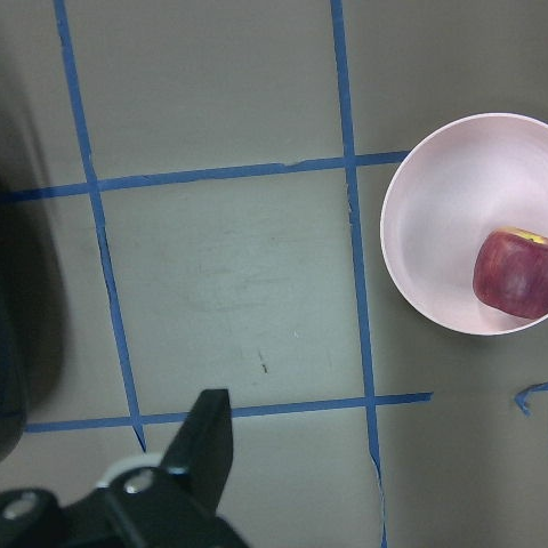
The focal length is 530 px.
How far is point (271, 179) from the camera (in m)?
0.488
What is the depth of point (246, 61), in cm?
46.7
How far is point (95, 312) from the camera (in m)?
0.514
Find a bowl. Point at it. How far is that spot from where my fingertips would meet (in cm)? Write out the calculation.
Where the fingertips would meet: pixel (390, 401), depth ≈ 15.9 cm
Bowl: pixel (488, 171), depth ≈ 48.1 cm
Forward = object depth - fingertip depth = 48.1 - 15.9 = 32.2 cm
Right of the fingertips ≈ 11.1 cm
Down from the fingertips ≈ -12.9 cm
Straight-line distance = √(forward² + right² + down²) = √(32.2² + 11.1² + (-12.9)²) = 36.4 cm
